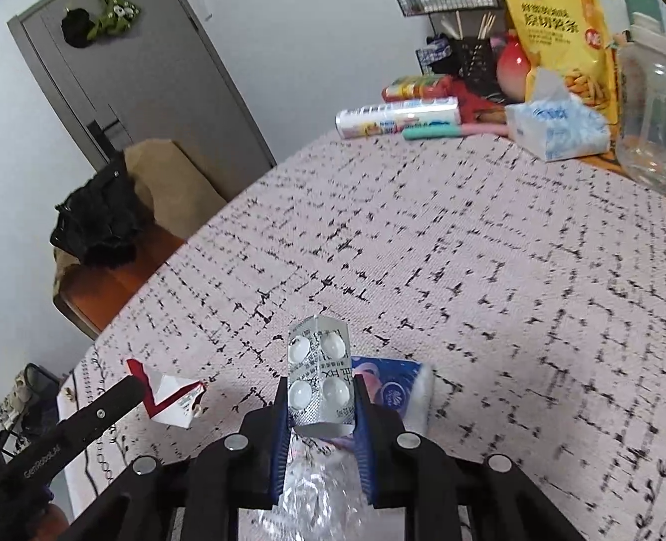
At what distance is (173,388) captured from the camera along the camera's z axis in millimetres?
167

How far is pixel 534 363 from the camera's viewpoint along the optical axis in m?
0.161

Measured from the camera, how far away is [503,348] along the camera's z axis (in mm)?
177

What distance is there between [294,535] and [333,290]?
194 millimetres

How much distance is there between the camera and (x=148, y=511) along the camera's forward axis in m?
0.042

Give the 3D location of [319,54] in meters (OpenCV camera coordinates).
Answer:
(-0.043, -0.868, 0.997)

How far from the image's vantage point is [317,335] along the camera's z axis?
0.362ft

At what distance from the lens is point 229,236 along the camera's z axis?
1.304 ft

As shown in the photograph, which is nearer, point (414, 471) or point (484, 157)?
point (414, 471)

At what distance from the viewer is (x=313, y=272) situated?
0.945 ft

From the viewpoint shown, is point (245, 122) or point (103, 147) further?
point (245, 122)

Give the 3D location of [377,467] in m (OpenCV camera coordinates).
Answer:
(0.012, 0.050, 0.067)

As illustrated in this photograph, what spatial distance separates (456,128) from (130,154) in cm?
70.0

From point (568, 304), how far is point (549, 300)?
0.056 feet

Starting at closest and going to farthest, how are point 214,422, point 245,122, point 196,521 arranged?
point 196,521
point 214,422
point 245,122

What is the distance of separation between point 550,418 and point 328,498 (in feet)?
0.471

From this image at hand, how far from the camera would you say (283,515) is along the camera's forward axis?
14.3 cm

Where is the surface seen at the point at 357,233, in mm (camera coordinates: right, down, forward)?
(25, -37, 306)

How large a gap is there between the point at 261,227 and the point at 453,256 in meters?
0.239

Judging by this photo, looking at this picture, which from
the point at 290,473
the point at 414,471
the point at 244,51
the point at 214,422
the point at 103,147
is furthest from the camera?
the point at 244,51

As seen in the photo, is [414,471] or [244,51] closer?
[414,471]

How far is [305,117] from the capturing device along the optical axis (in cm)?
135.8

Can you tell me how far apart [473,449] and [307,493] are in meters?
0.104
